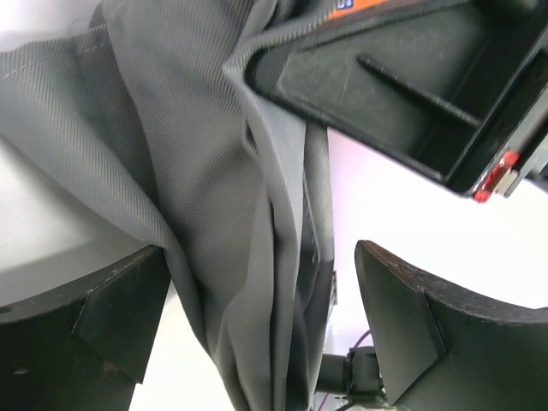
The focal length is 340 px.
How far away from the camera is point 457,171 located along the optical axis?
0.117 meters

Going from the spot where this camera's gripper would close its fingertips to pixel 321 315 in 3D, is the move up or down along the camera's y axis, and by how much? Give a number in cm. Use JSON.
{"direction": "down", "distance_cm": 2.8}

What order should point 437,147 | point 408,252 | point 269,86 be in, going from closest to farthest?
point 269,86, point 437,147, point 408,252

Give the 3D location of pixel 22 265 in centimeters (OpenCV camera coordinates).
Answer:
(-9.6, 2.1, 12.5)

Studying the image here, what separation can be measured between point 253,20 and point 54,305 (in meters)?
0.091

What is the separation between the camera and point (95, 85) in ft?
0.448

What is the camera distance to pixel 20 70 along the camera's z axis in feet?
0.367

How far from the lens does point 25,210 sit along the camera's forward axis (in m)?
0.126

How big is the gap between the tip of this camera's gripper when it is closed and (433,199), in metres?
0.724

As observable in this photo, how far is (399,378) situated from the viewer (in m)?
0.101

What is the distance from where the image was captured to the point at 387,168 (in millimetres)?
784

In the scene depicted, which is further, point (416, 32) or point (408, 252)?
point (408, 252)

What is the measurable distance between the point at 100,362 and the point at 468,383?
0.090 m

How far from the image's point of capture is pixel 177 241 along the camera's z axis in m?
0.142

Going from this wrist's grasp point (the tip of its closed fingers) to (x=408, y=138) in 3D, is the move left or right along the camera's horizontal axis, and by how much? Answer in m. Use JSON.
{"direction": "right", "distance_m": 0.054}

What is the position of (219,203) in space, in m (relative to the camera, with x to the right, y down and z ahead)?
(-0.022, -0.003, 0.133)

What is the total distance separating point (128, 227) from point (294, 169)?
0.229 feet

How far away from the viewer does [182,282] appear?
14.3 cm

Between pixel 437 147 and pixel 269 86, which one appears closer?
pixel 269 86

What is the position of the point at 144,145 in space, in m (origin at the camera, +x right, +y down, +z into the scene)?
(-0.058, -0.028, 0.146)

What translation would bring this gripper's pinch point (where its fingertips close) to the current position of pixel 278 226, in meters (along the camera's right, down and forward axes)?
(0.007, -0.011, -0.038)

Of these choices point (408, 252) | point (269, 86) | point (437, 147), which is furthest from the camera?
point (408, 252)

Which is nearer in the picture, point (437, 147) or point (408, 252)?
point (437, 147)

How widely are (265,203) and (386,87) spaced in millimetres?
55

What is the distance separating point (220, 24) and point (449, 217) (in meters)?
0.784

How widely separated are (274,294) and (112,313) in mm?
52

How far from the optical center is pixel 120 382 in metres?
0.101
